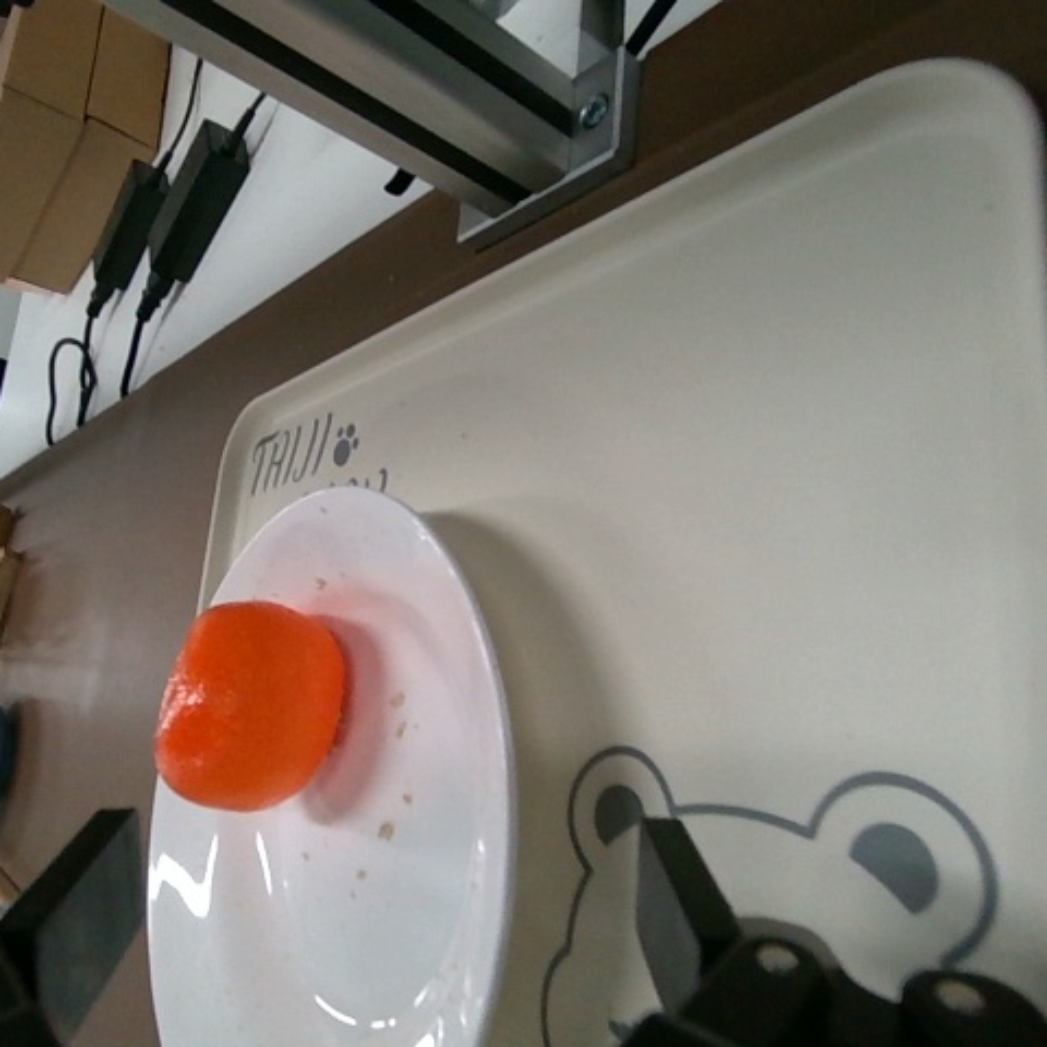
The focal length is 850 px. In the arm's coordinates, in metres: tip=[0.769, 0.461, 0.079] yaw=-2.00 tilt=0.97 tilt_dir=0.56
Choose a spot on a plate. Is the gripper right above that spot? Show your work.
Plate: at (404, 917)
Going straight down, the gripper lands at: (647, 831)
Offset right in the image ≈ -0.093 m
Offset up in the image ≈ -0.024 m
Image right, in the arm's axes = (cos(yaw), sin(yaw)) = (cos(-2.00), sin(-2.00)) = (-0.416, -0.909)
Image up, in the arm's axes = (-sin(yaw), cos(yaw)) = (0.909, -0.416)
Move = offset right × image right + offset up × image up = -0.093 × (-0.416, -0.909) + (-0.024) × (0.909, -0.416) = (0.017, 0.095) m
New position = tip + move = (0.769, 0.461) + (0.017, 0.095) = (0.786, 0.556) m
Distance to move = √(0.017² + 0.095²) = 0.097 m
Lined up (within 0.02 m)? 0.097 ≥ 0.02, so no
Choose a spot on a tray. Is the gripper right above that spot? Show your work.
Tray: at (797, 502)
Going straight down, the gripper lands at: (647, 831)
Offset right in the image ≈ 0.053 m
Offset up in the image ≈ 0.072 m
Image right, in the arm's axes = (cos(yaw), sin(yaw)) = (cos(-2.00), sin(-2.00)) = (-0.416, -0.909)
Image up, in the arm's axes = (-sin(yaw), cos(yaw)) = (0.909, -0.416)
Move = offset right × image right + offset up × image up = 0.053 × (-0.416, -0.909) + 0.072 × (0.909, -0.416) = (0.043, -0.078) m
New position = tip + move = (0.769, 0.461) + (0.043, -0.078) = (0.812, 0.383) m
Distance to move = √(0.043² + (-0.078)²) = 0.089 m
Lined up (within 0.02 m)? 0.089 ≥ 0.02, so no
